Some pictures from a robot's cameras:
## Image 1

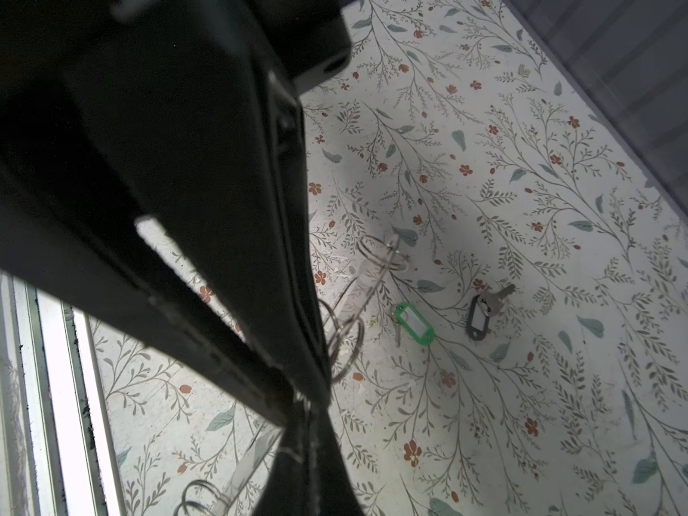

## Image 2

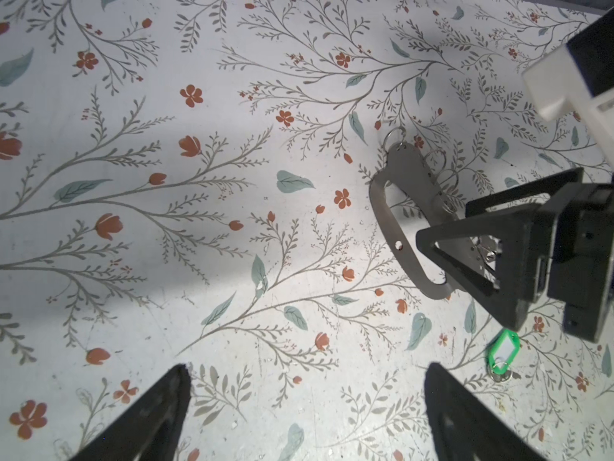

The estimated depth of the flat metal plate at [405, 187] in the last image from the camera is 24.8 centimeters.
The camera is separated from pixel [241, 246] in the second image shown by 19.2 centimeters.
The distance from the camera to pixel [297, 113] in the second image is 22.7 centimeters.
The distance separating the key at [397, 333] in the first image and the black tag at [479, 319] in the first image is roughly 9.5 centimeters.
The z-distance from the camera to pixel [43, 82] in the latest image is 17.2 centimeters.
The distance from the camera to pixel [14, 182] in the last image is 15.7 centimeters.
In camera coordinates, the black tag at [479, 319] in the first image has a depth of 34.1 centimeters.
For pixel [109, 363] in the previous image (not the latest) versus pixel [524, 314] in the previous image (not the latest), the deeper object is pixel [524, 314] in the previous image (not the latest).
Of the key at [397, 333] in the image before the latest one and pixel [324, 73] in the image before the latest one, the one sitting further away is the key at [397, 333] in the image before the latest one.
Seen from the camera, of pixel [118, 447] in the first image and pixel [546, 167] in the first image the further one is pixel [546, 167] in the first image.
